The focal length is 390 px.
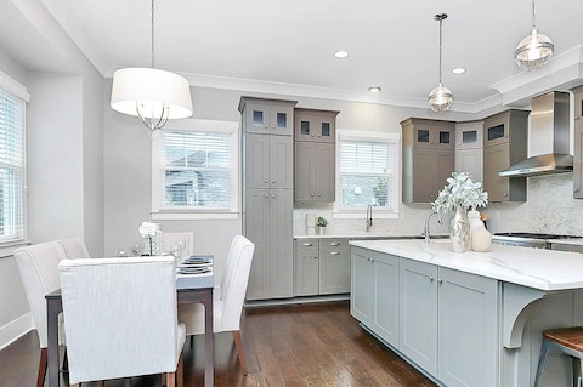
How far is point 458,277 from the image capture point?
7.15 feet

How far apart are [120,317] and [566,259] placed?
263 cm

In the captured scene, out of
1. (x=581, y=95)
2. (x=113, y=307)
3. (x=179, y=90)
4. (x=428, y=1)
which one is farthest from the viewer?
(x=581, y=95)

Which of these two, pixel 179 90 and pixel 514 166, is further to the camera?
pixel 514 166

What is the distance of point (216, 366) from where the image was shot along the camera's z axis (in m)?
2.98

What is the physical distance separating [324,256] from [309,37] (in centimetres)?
267

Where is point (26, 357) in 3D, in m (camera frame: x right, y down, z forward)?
(-2.14, 1.34, 3.29)

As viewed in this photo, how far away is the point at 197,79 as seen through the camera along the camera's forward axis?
5.13 metres

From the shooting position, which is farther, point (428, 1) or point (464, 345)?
point (428, 1)

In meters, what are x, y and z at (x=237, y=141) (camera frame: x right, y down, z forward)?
(-0.70, -0.69, 5.30)

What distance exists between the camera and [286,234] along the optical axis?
197 inches

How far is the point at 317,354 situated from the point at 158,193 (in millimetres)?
3015

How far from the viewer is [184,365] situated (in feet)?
9.89

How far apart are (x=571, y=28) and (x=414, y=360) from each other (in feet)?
10.8

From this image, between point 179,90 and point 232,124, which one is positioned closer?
point 179,90

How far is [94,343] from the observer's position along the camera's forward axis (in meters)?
2.00

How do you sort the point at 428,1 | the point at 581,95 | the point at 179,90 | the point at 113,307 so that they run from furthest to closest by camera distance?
the point at 581,95 > the point at 428,1 > the point at 179,90 > the point at 113,307

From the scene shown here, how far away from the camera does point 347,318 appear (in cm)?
423

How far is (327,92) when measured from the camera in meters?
5.57

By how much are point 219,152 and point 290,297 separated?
7.03 feet

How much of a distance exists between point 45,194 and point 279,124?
2.66 meters

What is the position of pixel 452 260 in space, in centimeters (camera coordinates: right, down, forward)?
(102, 42, 233)

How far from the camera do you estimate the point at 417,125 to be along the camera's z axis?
5.62m
